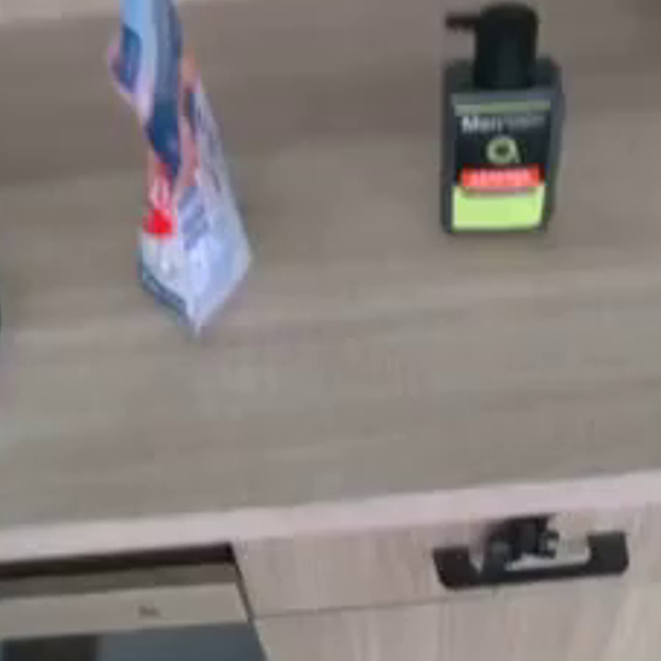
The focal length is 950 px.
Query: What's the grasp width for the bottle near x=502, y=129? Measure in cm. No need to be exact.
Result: 6 centimetres
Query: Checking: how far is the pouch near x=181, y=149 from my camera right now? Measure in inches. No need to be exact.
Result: 18 inches
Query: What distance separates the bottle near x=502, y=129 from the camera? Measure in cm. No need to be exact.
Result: 52 centimetres
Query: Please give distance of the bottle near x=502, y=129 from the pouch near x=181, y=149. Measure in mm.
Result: 179 millimetres
